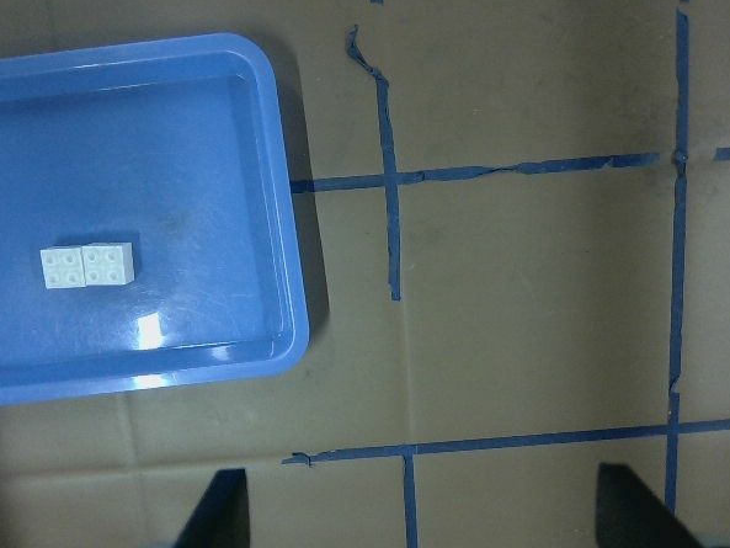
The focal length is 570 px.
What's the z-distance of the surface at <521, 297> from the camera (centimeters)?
48.3
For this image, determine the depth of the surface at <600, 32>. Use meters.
0.440
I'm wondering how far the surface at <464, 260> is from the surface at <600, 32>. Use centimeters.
20.6
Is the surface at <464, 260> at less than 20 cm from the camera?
No.
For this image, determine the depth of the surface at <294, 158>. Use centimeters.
46.2
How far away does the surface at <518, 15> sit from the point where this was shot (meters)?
0.439
